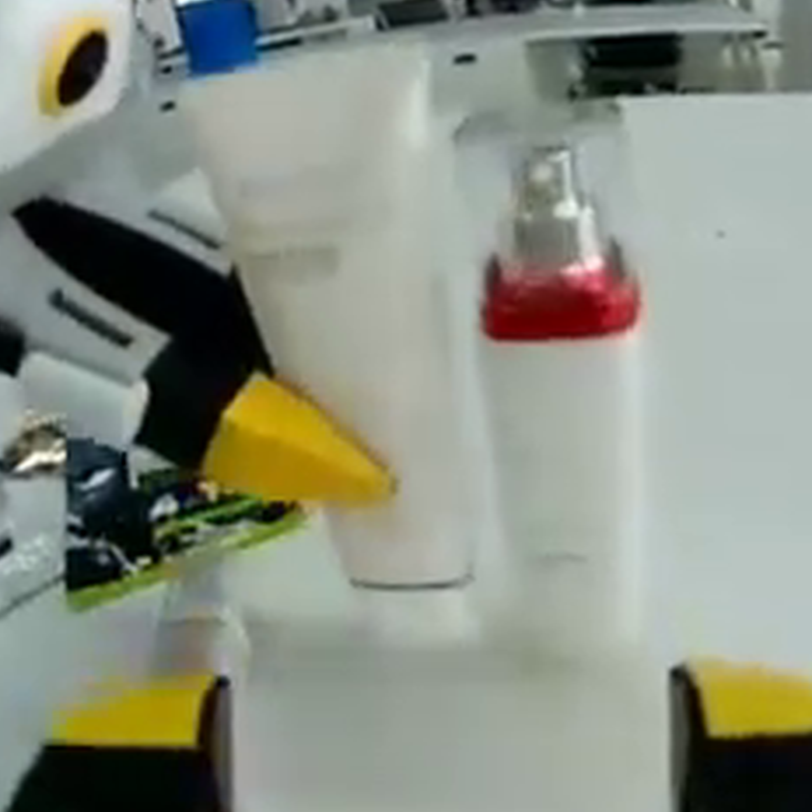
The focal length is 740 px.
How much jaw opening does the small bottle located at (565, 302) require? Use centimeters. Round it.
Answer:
The true width of the small bottle located at (565, 302) is 4 centimeters.
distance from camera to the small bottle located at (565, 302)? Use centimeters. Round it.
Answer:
The camera sees the small bottle located at (565, 302) at a depth of 16 centimeters.
